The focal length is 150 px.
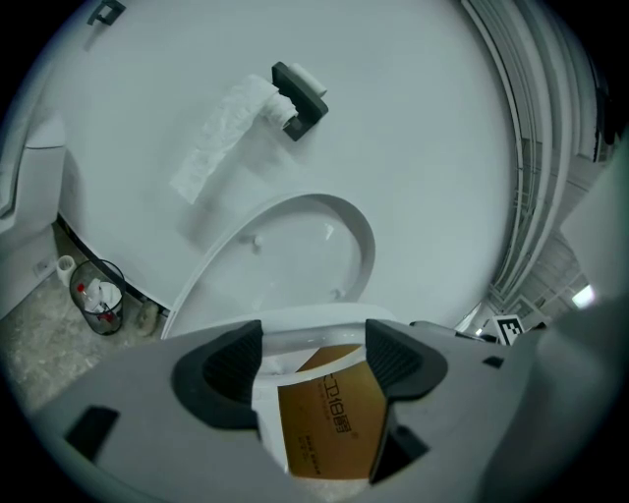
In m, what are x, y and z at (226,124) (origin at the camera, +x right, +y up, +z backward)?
(-0.179, 0.255, -0.218)

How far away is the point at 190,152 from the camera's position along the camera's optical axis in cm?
22.8

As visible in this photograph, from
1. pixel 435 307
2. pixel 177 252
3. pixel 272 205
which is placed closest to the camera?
pixel 272 205

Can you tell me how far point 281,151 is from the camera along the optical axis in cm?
36.8

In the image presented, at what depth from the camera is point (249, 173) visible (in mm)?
376

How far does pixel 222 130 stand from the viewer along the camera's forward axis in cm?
22.2

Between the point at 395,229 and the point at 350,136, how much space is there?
0.410 meters

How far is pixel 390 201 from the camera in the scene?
1.713ft

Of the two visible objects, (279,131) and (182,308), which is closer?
(182,308)

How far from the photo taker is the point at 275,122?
0.849 feet

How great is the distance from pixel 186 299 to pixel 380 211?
631mm

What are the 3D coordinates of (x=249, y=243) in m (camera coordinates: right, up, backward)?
(-0.115, 0.012, -0.246)

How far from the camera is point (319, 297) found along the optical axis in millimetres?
373

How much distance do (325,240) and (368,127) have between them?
0.402 metres

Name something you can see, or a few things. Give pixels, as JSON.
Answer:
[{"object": "cardboard box", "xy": [329, 422]}]

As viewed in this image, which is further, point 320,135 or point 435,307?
point 435,307

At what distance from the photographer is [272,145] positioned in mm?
355

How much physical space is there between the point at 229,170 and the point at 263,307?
0.382 meters
